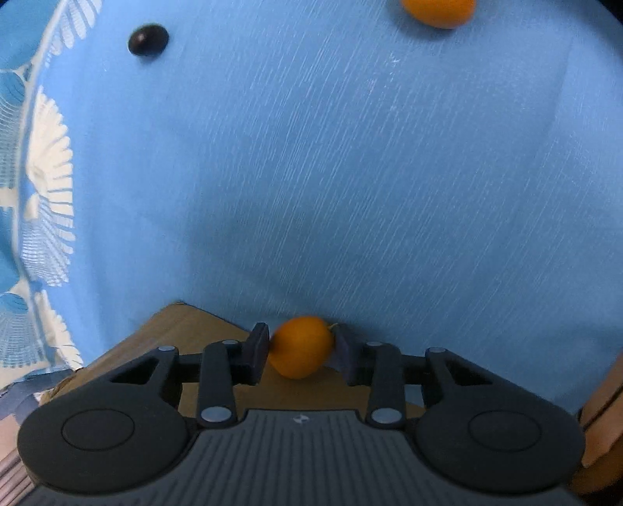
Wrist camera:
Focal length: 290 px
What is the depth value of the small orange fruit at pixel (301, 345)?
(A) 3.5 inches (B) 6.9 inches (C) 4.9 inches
(C) 4.9 inches
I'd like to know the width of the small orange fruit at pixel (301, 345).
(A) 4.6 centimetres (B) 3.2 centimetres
(B) 3.2 centimetres
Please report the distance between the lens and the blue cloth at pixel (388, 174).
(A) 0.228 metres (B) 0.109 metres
(B) 0.109 metres
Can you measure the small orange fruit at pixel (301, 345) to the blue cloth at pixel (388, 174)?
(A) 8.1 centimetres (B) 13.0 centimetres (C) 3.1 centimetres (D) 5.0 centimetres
(A) 8.1 centimetres
